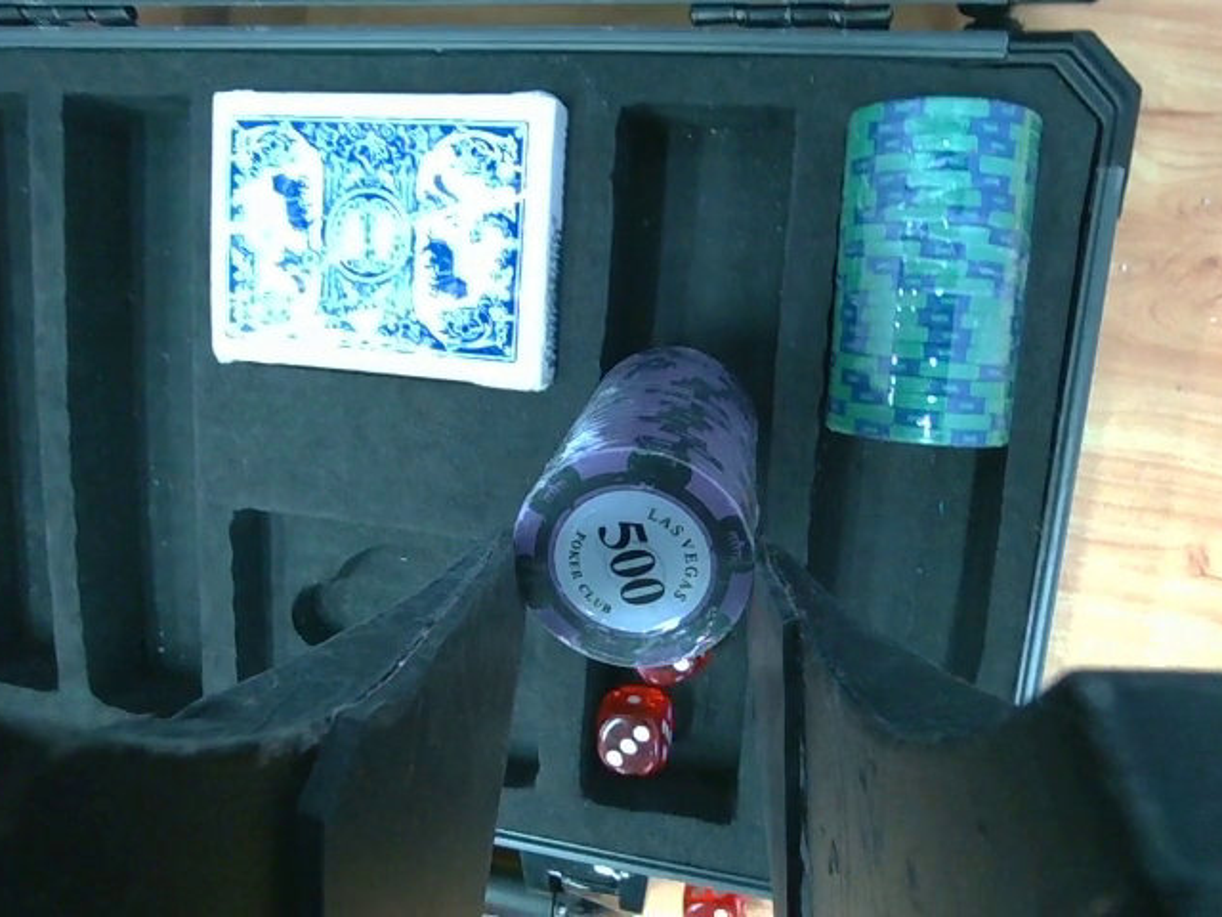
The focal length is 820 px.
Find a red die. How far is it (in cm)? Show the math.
Position in the image: (632, 711)
Opposite edges: (634, 686), (634, 774)
Span in the image = 774 - 686 = 88 px
Actual span: about 2.2 cm
Depth = focal length * actual span / span in the image = 820 * 2.2 / 88 = 20.5 cm
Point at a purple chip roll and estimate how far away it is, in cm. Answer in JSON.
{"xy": [638, 514], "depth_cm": 12.8}
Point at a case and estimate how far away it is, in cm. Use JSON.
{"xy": [172, 511], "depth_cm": 25.3}
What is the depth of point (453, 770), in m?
0.100
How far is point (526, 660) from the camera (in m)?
0.224
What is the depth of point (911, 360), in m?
0.166
